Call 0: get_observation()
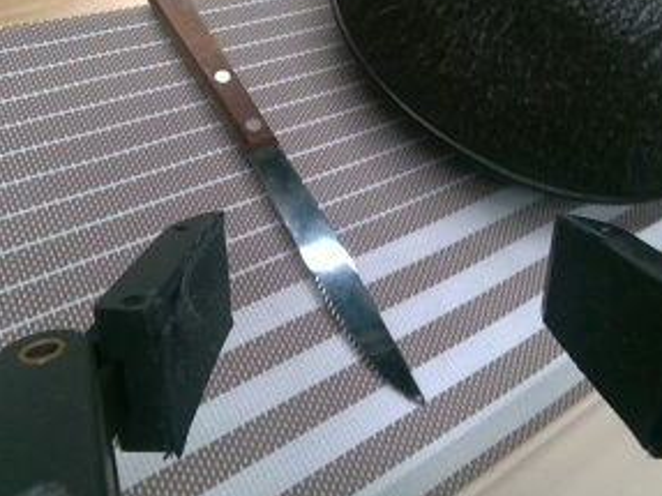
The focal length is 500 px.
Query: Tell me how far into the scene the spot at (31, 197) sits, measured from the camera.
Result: 17.3 centimeters
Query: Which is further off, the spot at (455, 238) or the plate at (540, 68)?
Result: the plate at (540, 68)
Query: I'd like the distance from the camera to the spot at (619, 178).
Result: 20.9 centimeters
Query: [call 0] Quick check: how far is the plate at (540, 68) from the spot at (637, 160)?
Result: 6.7 centimeters
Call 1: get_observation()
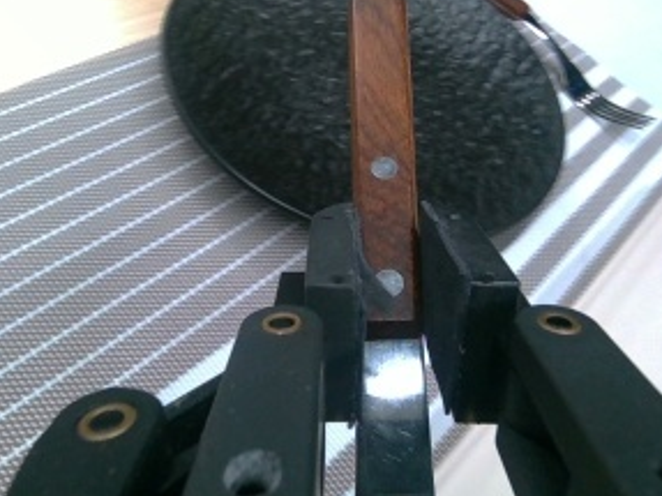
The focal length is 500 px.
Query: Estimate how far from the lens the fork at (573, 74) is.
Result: 31.9 centimeters
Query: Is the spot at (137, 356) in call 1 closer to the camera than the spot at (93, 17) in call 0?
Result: yes
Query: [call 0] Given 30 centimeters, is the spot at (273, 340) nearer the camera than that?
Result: yes
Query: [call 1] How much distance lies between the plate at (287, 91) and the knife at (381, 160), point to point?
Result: 15.4 centimeters
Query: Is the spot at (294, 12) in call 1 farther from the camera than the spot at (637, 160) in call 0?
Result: yes
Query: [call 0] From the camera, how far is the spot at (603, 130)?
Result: 23.3 centimeters
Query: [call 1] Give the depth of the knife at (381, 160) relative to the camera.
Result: 10.4 centimeters
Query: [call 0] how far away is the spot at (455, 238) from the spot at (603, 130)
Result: 9.9 centimeters
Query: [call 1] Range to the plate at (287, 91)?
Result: 24.3 centimeters
